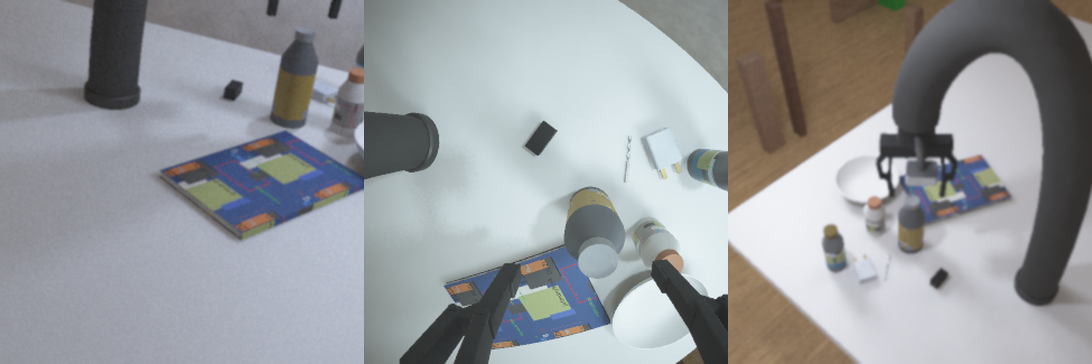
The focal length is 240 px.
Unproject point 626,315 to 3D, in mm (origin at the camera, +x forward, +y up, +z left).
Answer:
(318, -215, -123)

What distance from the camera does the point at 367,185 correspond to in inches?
14.32

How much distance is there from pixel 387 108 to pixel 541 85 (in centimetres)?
27.4

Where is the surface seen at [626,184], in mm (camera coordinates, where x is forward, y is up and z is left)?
(297, -3, -106)

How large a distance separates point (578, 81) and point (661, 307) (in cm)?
37.2

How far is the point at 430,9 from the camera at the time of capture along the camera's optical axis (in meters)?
0.293

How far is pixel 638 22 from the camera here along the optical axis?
256mm

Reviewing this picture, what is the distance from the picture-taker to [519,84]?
29.5 centimetres

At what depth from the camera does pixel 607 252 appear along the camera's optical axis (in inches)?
6.33

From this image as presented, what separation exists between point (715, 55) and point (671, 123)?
0.451m

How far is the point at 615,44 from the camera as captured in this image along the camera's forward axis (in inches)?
10.53

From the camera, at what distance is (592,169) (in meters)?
0.300

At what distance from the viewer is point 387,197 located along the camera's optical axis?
0.359 metres

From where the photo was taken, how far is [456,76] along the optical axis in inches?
12.03

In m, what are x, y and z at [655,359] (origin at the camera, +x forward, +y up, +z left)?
(0.344, -0.367, -0.211)
